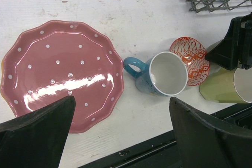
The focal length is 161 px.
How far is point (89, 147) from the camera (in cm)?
32.5
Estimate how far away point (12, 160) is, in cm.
7.0
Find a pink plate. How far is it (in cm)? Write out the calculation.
Pixel: (60, 71)
Edge pixels: (4, 56), (123, 91)
Apparent span = sqrt((123 - 4)^2 + (91 - 56)^2) = 124 px
True span: about 19.9 cm
Depth = focal length * true span / apparent span = 161 * 19.9 / 124 = 25.8 cm
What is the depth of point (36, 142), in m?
0.087
